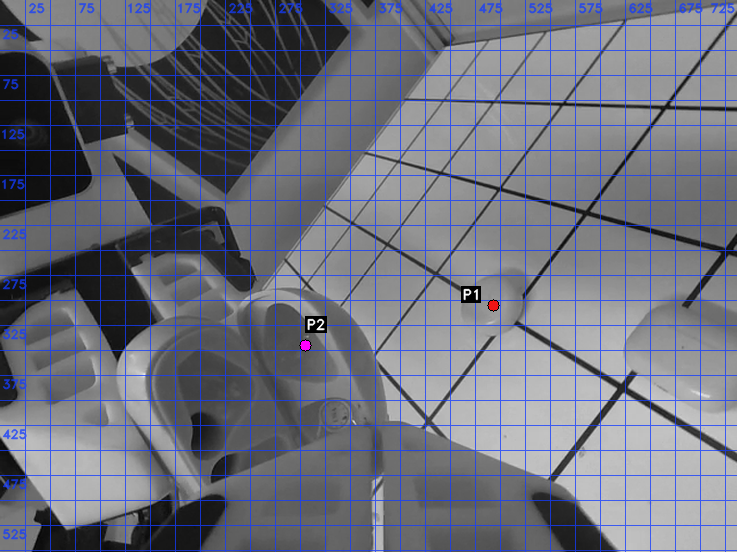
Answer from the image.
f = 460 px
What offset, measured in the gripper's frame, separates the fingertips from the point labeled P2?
1.5 centimeters to the left, 2.0 centimeters up, 0.8 centimeters forward

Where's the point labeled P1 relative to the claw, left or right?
Right

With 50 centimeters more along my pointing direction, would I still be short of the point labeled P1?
No

